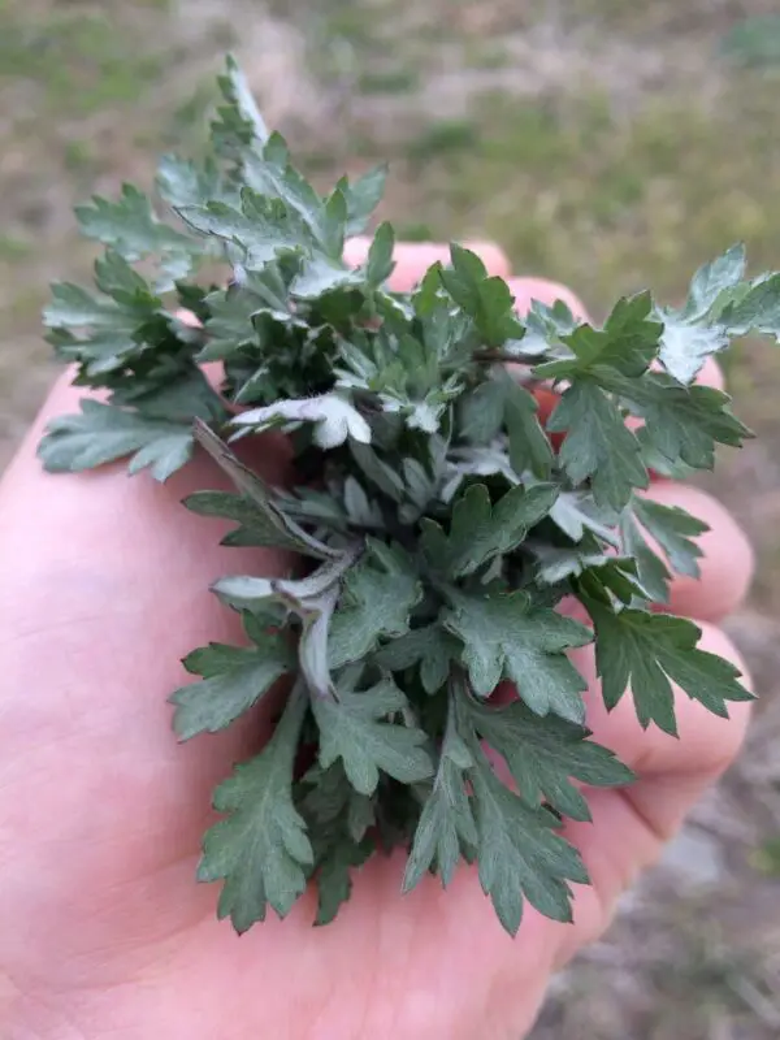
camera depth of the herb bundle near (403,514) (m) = 0.22
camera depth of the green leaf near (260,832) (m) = 0.20
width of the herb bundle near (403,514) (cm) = 8
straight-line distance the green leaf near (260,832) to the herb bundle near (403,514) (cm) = 4
